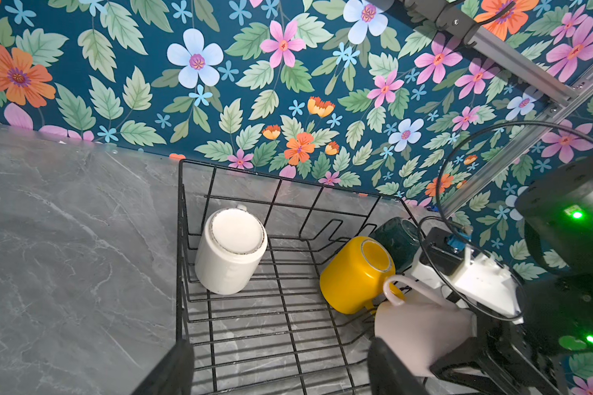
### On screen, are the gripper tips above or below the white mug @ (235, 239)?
below

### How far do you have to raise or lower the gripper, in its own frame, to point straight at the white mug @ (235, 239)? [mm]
down 104

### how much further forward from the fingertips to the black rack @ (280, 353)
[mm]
174

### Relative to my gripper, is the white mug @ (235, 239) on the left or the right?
left

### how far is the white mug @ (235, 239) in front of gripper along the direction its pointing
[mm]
216

